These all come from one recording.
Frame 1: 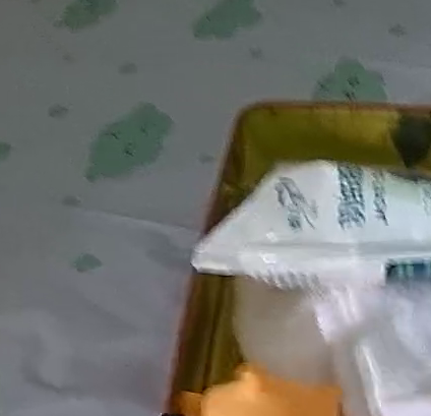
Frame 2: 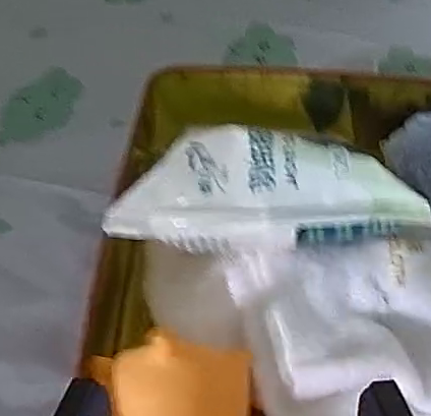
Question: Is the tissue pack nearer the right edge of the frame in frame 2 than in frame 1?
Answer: No.

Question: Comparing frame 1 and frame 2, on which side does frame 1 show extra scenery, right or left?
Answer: Left.

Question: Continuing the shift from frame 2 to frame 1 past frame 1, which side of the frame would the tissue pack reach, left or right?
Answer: Right.

